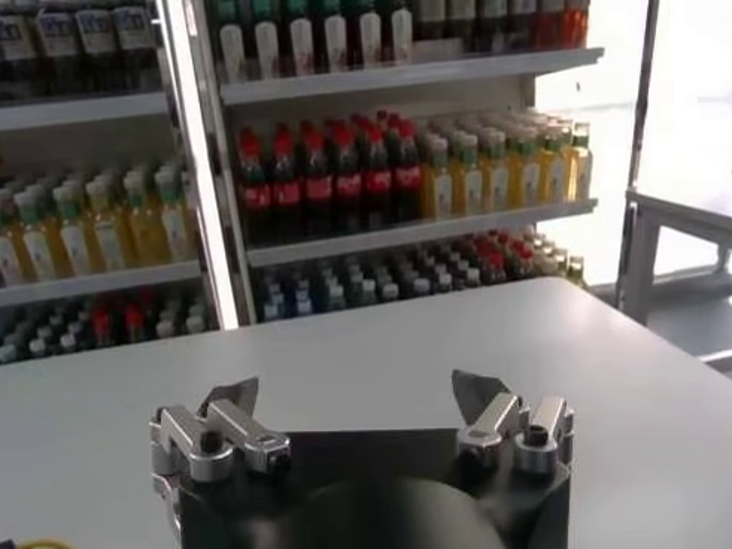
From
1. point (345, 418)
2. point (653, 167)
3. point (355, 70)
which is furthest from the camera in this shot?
point (653, 167)

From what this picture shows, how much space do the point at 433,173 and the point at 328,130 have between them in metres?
0.326

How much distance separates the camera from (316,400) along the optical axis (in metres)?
0.468

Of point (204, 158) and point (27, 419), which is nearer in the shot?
point (27, 419)

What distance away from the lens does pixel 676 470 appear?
0.363 meters

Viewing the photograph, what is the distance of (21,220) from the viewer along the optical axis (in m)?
1.034

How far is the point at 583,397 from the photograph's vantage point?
1.469ft

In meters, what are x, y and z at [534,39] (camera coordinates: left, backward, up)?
(-0.399, -1.174, 0.558)

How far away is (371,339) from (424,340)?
0.060 meters

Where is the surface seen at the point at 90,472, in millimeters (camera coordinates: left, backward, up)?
(230, -394, -165)

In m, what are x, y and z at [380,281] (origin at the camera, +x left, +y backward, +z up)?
(-0.037, -1.280, -0.018)

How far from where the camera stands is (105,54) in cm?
98.7

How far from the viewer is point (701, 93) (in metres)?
1.957

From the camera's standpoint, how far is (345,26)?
3.513ft

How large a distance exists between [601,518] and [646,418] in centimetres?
12.4

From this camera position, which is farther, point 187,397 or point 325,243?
point 325,243

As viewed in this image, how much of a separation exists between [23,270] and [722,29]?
2437 mm

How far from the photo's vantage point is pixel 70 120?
96.7 centimetres

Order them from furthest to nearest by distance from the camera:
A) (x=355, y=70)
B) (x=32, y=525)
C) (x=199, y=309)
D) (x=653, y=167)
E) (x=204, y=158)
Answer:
(x=653, y=167) → (x=199, y=309) → (x=355, y=70) → (x=204, y=158) → (x=32, y=525)

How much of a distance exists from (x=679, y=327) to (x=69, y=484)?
2.316m

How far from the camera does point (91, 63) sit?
0.990m

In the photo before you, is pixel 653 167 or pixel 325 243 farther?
pixel 653 167

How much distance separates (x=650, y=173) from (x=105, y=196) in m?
1.992
